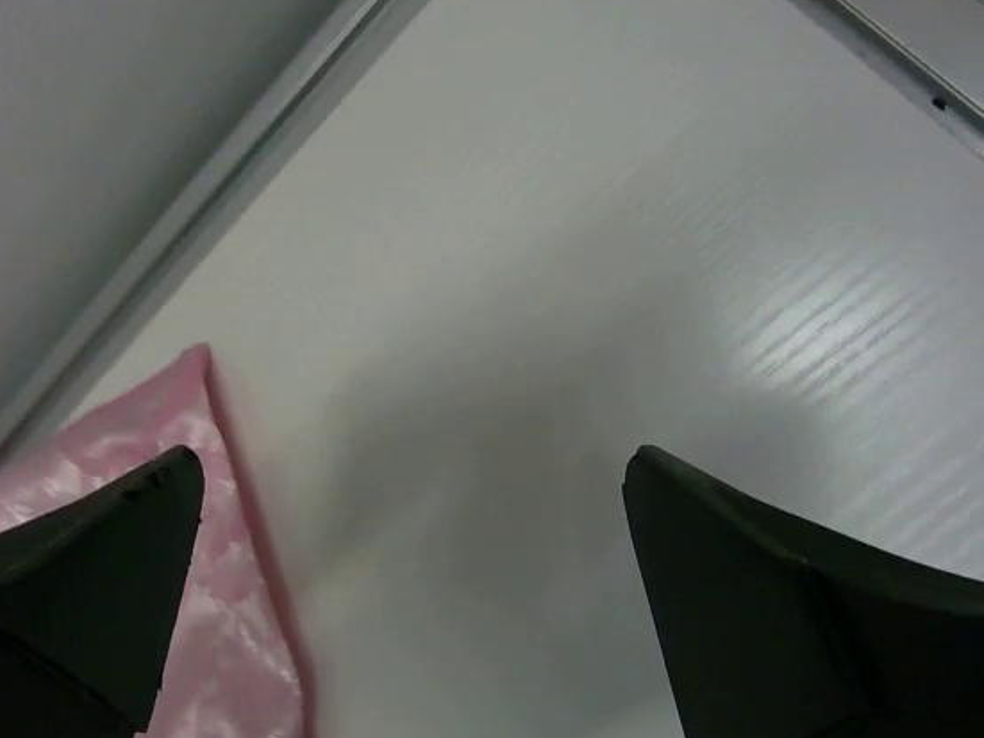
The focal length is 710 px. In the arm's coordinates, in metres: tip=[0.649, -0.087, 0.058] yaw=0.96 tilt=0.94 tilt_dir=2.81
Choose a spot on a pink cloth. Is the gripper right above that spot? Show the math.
Pink cloth: at (227, 713)
Spot straight below the gripper: (496, 440)
Error right in the image: about -0.092 m
Error up in the image: about -0.092 m
Image right, in the arm's axes = (cos(yaw), sin(yaw)) = (cos(0.96), sin(0.96)) = (0.574, 0.819)
Image up, in the arm's axes = (-sin(yaw), cos(yaw)) = (-0.819, 0.574)
Move = error right * image right + error up * image up = -0.092 * (0.574, 0.819) + (-0.092) * (-0.819, 0.574) = (0.023, -0.128) m
New position = tip + move = (0.649, -0.087) + (0.023, -0.128) = (0.672, -0.215) m
Distance to move = sqrt(0.023^2 + (-0.128)^2) = 0.130 m
Lined up (within 0.02 m)? 0.130 >= 0.02, so no
